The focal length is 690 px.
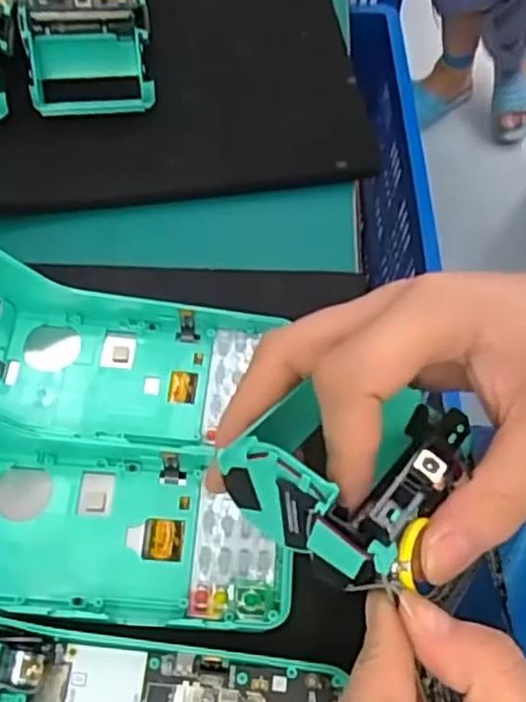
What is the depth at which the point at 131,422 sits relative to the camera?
323mm

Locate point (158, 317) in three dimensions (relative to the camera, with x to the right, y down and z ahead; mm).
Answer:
(-53, -16, 350)

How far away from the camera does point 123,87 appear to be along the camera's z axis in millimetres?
440

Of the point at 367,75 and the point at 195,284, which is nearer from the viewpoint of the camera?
the point at 195,284

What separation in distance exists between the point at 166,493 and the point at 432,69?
1412 millimetres

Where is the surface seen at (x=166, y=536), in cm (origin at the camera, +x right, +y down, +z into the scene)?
(-4.3, 8.2, 29.9)

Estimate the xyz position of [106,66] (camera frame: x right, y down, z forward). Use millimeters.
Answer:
(-97, -175, 437)

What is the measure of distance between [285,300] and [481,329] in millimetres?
180

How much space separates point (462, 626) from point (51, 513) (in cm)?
18.9

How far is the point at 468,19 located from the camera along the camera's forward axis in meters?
1.331

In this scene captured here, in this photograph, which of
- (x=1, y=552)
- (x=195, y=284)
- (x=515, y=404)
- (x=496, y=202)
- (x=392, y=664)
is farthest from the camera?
(x=496, y=202)

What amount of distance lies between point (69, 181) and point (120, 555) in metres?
0.216

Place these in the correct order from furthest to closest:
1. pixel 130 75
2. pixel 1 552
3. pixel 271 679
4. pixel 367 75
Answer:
pixel 367 75 > pixel 130 75 > pixel 1 552 > pixel 271 679

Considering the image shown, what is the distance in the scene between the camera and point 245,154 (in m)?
0.412

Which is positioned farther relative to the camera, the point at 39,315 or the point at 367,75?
the point at 367,75

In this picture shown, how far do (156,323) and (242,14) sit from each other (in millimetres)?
254

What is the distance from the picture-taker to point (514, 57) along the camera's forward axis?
4.250 feet

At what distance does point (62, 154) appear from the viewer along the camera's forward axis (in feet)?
1.319

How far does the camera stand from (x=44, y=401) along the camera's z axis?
1.082 feet

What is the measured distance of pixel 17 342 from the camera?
1.135ft

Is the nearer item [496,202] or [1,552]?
[1,552]

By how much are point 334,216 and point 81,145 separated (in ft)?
0.517
